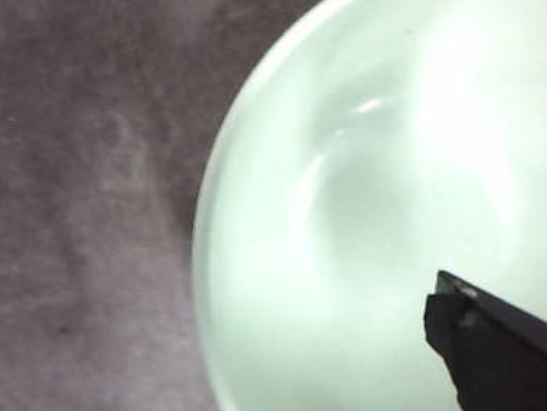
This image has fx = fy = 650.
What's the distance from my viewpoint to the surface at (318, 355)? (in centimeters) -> It's 18.9 cm away.
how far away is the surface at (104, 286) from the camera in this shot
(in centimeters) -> 18.0 cm from the camera.
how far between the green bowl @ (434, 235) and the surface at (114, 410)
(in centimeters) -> Estimated: 10.6 cm.
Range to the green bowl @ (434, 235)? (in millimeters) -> Roughly 205 mm.
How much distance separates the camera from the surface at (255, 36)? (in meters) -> Around 0.195 m.
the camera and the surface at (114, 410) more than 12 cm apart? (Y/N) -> Y
